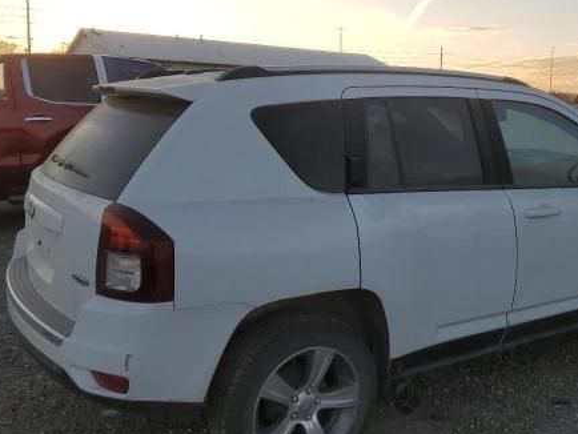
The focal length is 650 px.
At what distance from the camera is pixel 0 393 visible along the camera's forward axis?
3.72 m

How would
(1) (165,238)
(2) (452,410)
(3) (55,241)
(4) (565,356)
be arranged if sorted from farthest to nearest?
(4) (565,356)
(2) (452,410)
(3) (55,241)
(1) (165,238)

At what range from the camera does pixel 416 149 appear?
305 centimetres

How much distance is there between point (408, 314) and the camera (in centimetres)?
292

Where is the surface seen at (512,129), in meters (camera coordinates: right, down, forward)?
(1.19, -0.47, 3.38)

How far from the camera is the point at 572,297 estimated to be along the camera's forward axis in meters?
3.53

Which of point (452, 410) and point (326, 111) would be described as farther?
point (452, 410)

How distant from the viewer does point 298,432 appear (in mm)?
2860

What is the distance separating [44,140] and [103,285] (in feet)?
16.6

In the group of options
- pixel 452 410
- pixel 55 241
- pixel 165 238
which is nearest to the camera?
pixel 165 238

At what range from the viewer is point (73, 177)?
2934mm

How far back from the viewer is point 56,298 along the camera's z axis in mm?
2805

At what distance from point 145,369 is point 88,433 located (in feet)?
3.63

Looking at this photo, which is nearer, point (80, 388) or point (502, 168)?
point (80, 388)

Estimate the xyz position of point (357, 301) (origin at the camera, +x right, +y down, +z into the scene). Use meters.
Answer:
(0.31, 0.38, 2.88)

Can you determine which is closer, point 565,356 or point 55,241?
point 55,241

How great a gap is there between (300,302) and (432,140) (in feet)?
3.47

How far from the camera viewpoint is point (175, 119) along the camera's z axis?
2647 millimetres

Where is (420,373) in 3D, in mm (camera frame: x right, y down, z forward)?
(624, 743, 3061)

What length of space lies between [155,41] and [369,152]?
22164 mm

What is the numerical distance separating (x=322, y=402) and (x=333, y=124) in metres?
1.22

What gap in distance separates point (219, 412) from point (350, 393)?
0.62m

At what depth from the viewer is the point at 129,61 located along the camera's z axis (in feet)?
26.5
